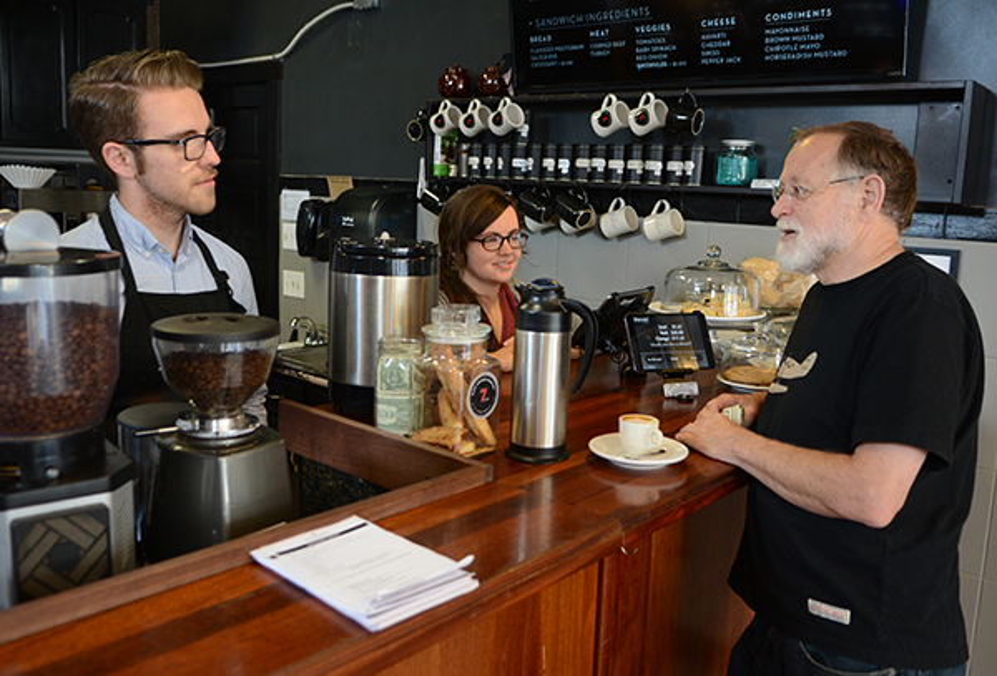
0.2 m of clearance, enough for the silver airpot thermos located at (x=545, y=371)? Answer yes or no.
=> Yes
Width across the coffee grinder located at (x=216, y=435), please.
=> My estimate is 0.17 m.
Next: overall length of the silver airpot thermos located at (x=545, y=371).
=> Best guess, 0.29 m.
